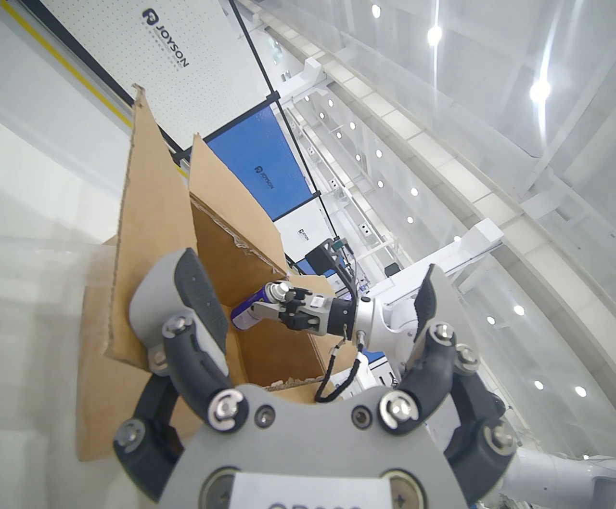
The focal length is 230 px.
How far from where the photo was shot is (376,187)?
8707 mm

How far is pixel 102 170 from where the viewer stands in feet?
4.136

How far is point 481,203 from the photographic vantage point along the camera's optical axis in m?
5.589

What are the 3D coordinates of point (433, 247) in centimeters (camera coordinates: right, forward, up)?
(397.3, 756.2, 23.8)

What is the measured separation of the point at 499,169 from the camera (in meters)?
5.338

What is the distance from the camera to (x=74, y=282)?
24.9cm

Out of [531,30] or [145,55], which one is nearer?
[145,55]

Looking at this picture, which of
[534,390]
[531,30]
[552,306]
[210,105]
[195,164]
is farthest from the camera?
[534,390]

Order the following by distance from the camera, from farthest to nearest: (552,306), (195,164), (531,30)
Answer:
(552,306) → (531,30) → (195,164)

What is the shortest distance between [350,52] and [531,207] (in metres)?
7.259

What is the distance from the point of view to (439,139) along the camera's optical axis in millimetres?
6263

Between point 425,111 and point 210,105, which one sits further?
point 425,111

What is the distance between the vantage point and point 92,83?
146.9 centimetres

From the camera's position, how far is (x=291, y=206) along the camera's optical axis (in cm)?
328.0

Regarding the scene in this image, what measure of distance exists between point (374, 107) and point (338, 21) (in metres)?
3.071

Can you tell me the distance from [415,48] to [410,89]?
1025mm

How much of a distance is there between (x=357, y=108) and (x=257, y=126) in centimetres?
725.6

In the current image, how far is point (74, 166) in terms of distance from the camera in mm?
1088

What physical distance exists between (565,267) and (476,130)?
3.698 metres

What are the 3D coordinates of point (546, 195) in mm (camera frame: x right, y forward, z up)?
(5085, 4663, 1292)

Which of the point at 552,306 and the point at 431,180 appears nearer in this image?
the point at 552,306

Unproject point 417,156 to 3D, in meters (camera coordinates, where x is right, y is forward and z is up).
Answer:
(3.019, 6.583, 2.833)

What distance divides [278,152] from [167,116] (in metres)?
1.086
